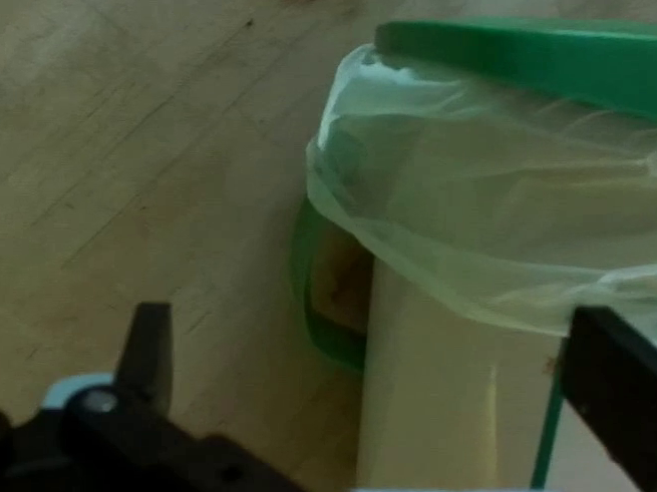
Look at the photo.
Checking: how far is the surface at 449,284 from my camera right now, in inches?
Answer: 9.0
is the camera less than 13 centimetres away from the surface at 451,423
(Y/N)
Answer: N
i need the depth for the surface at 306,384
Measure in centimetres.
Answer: 38.7
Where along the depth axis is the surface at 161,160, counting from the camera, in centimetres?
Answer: 34.4
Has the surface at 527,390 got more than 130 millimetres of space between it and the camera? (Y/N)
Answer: Y
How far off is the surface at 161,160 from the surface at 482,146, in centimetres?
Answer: 17.8
